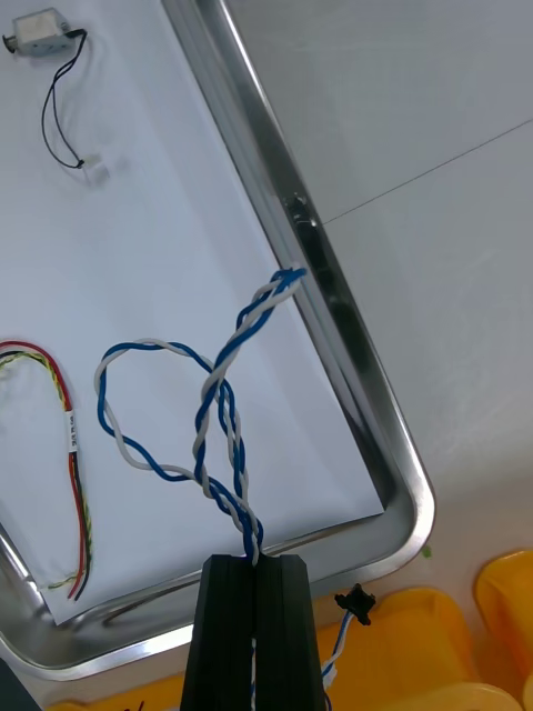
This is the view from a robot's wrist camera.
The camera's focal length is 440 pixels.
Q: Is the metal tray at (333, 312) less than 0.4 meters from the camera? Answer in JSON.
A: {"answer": true}
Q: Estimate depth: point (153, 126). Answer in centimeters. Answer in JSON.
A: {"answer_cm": 20}
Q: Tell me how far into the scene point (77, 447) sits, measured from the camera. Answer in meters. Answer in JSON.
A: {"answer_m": 0.24}
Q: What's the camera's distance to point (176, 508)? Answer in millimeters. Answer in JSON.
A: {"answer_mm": 247}
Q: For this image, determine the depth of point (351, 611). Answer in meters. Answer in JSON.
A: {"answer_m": 0.26}
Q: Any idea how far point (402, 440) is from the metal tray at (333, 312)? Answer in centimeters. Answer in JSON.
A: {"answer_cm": 7}
